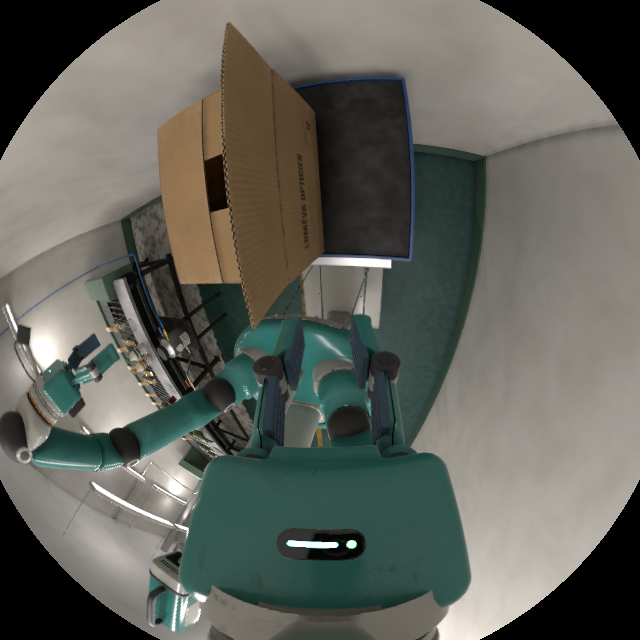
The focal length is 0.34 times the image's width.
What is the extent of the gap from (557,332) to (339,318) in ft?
3.591

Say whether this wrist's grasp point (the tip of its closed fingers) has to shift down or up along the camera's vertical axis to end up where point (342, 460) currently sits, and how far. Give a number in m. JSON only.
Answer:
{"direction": "down", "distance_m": 0.024}

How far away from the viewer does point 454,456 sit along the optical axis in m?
0.957

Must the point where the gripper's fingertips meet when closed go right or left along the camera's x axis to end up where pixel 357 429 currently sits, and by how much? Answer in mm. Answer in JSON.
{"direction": "right", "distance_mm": 79}

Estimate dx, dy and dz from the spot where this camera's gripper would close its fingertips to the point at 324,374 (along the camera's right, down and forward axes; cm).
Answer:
(0.8, 13.3, 43.7)

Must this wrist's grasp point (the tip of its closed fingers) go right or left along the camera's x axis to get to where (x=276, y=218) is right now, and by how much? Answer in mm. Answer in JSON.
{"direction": "left", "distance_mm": 64}

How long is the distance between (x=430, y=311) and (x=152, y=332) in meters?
2.206

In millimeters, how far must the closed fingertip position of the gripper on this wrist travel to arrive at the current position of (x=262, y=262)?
151

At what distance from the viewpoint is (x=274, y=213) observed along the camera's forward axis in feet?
0.855

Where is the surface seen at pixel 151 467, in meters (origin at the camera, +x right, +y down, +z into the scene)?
(-2.501, 2.189, 1.955)

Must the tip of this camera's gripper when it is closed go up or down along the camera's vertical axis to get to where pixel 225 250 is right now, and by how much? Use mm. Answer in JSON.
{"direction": "up", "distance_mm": 139}

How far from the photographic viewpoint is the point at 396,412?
8.0 centimetres

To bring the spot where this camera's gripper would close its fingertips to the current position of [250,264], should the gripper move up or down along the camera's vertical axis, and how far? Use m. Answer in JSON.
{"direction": "up", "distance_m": 0.072}

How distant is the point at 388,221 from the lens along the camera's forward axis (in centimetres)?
45.3

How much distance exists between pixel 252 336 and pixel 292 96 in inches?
24.95

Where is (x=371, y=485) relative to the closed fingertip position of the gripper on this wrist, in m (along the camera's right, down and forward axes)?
(0.008, 0.025, -0.095)

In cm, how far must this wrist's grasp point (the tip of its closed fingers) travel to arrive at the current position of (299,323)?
2.2

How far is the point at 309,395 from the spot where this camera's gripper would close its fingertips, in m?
0.628

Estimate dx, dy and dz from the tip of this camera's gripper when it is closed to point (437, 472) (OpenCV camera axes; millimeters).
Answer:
(26, 24, -96)

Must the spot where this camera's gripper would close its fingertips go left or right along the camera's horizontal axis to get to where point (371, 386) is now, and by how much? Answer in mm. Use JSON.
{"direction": "right", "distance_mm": 22}
